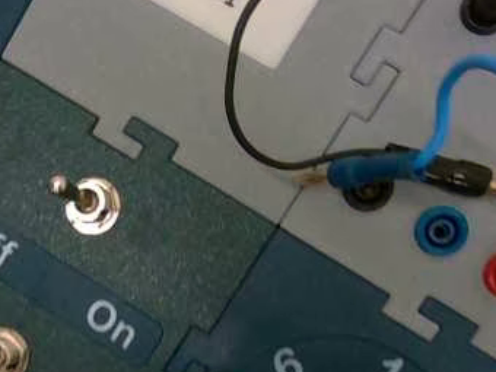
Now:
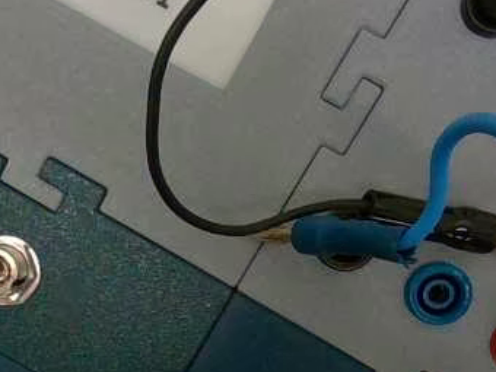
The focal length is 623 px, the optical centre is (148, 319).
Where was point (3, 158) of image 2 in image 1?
[95, 117]
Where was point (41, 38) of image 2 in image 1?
[132, 26]
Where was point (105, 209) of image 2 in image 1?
[176, 159]
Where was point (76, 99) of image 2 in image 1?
[157, 73]
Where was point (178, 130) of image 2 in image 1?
[237, 99]
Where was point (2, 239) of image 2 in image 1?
[91, 179]
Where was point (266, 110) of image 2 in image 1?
[307, 85]
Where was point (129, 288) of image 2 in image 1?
[191, 223]
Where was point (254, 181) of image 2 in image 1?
[296, 140]
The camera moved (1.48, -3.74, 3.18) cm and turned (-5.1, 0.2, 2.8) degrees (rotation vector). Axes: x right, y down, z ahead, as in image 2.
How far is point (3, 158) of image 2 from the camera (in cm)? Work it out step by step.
Same point in image 1: (95, 117)
Lens distortion: small
Without the rotation = (95, 117) rotated by (5.1, -0.2, -2.8) degrees = (79, 57)
Shift in y = 57 − 158 = -101 px
Pixels from centre = 57 − 319 = -262 px
Depth = (focal length × move down − pixels from centre × move ahead) / shift = (623 × (-3.74) − (-262) × 3.18) / (-101) = (-2330.02 − (-833.16)) / (-101) = -1496.86 / (-101) = 14.8 cm
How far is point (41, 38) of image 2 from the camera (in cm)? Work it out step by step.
Same point in image 1: (132, 26)
Lens distortion: small
Without the rotation = (132, 26) rotated by (5.1, -0.2, -2.8) degrees = (113, -44)
Shift in y = -44 − 38 = -82 px
Pixels from centre = -44 − 319 = -363 px
Depth = (focal length × move down − pixels from centre × move ahead) / shift = (623 × (-3.74) − (-363) × 3.18) / (-82) = (-2330.02 − (-1154.34)) / (-82) = -1175.68 / (-82) = 14.3 cm
